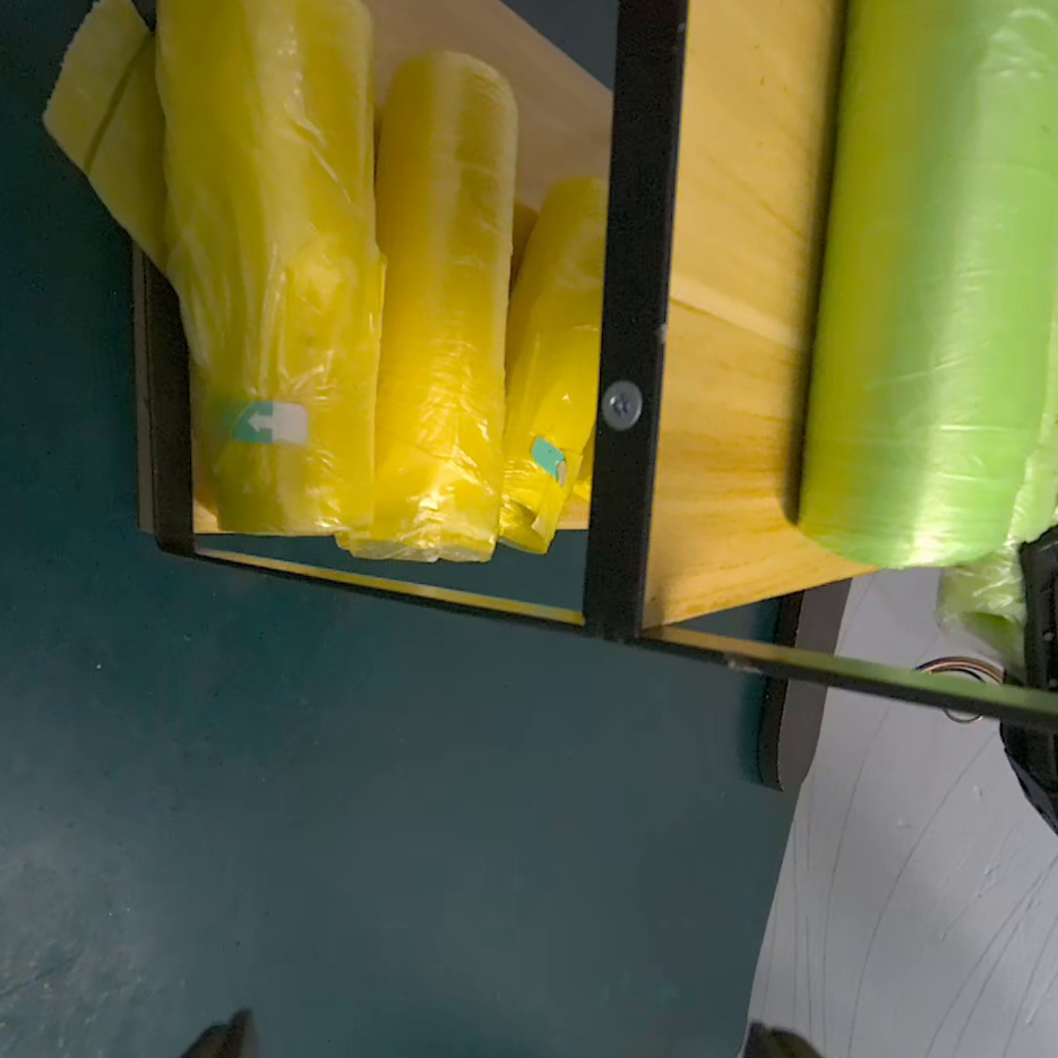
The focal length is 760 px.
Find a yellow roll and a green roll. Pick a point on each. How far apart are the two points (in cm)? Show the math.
Yellow roll: pixel (264, 54), depth ~ 17.6 cm
Green roll: pixel (965, 63), depth ~ 13.0 cm
Difference across the image ~ 13.9 cm
Depth difference = 17.6 - 13.0 = 4.6 cm
Straight-line distance = sqrt(difference across the image**2 + depth difference**2) = sqrt(13.9**2 + 4.6**2) = 14.6 cm
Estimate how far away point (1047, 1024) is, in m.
0.665
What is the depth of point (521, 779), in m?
0.406
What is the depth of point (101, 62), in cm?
18.5
